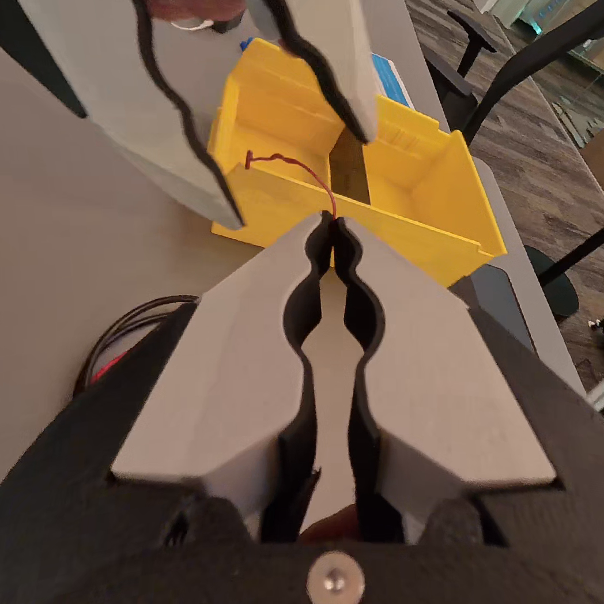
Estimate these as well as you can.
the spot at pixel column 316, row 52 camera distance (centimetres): 13
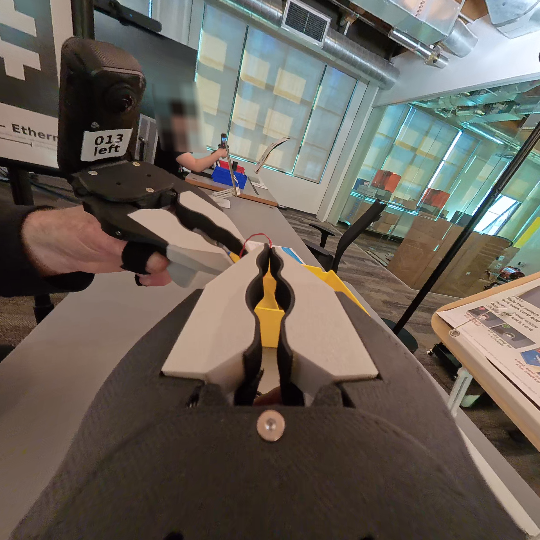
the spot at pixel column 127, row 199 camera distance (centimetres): 18
